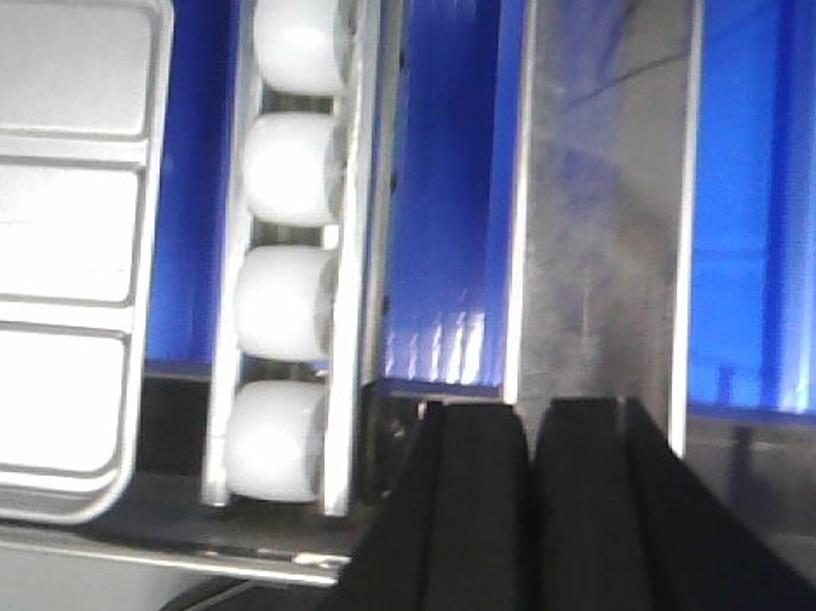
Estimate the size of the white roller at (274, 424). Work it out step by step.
Real size ≈ 3.0 cm
Endpoints: (270, 500), (277, 381)
Size in the image = √((277 - 270)² + (500 - 381)²) = 119 px
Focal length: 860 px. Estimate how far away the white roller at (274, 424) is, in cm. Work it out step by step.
Distance = focal length · real size / size in the image = 860 · 3.0 / 119 = 21.7 cm
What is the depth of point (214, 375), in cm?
22.9
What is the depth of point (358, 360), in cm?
21.7
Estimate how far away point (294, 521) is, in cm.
21.9
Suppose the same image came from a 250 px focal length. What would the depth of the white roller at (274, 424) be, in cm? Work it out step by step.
Distance = focal length · real size / size in the image = 250 · 3.0 / 119 = 6.3 cm
